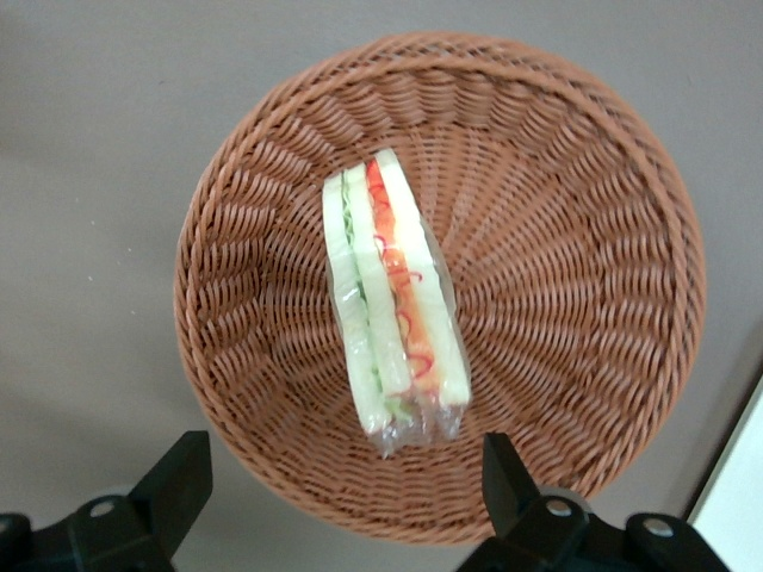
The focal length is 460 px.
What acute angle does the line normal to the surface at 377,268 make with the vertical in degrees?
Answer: about 43°
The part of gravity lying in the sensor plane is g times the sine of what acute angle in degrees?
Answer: about 12°
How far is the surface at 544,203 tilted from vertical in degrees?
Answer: about 79°
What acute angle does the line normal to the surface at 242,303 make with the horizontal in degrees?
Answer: about 29°
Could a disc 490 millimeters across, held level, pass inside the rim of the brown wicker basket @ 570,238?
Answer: no
